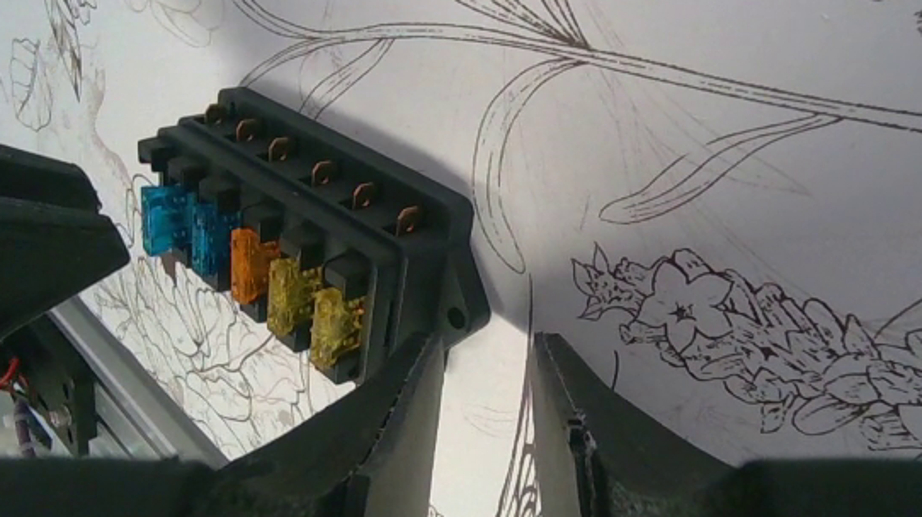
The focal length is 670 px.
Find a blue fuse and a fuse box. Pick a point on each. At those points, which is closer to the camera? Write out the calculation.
Blue fuse: pixel (164, 204), depth ≈ 17.1 cm
Fuse box: pixel (334, 242), depth ≈ 14.8 cm
Depths: 14.8 < 17.1
Answer: fuse box
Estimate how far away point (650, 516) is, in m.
0.044
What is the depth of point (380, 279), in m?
0.142
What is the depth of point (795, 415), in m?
0.122
